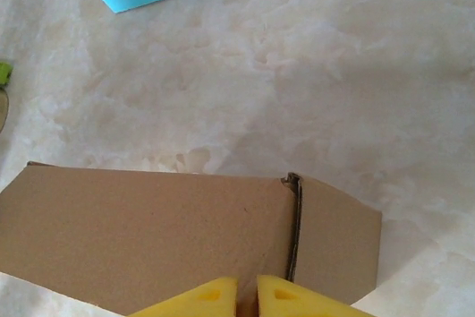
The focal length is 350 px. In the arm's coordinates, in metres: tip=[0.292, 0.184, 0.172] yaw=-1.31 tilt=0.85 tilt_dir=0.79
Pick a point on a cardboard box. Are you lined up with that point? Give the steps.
Cardboard box: at (118, 241)
Going straight down, the gripper lands at: (360, 272)
Offset right in the image ≈ -0.055 m
Offset up in the image ≈ 0.015 m
Image right, in the arm's axes = (cos(yaw), sin(yaw)) = (cos(-1.31), sin(-1.31)) = (0.258, -0.966)
Image up, in the arm's axes = (-sin(yaw), cos(yaw)) = (0.966, 0.258)
Move = offset right × image right + offset up × image up = -0.055 × (0.258, -0.966) + 0.015 × (0.966, 0.258) = (0.000, 0.057) m
Goal = tip + move = (0.292, 0.184) + (0.000, 0.057) = (0.292, 0.241) m
Distance to move = √(0.000² + 0.057²) = 0.057 m
Lined up (within 0.02 m)? 0.057 ≥ 0.02, so no
